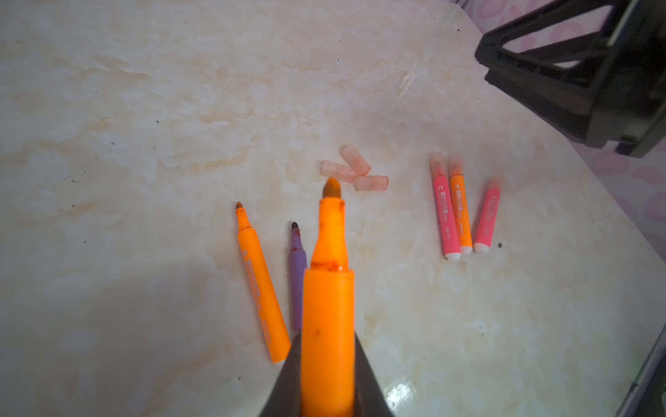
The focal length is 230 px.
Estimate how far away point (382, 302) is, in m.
0.21
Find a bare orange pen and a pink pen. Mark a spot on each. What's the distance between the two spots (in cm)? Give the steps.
Bare orange pen: pixel (327, 335), depth ≈ 6.1 cm
Pink pen: pixel (440, 181), depth ≈ 28.7 cm
Offset in the image plane ≈ 15.5 cm
Depth offset = 28.7 - 6.1 = 22.6 cm
Total distance = √(offset in the image plane² + depth offset²) = √(15.5² + 22.6²) = 27.4 cm
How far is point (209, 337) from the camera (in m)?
0.16
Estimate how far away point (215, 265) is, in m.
0.18
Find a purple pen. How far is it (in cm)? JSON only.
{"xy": [297, 254], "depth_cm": 19.3}
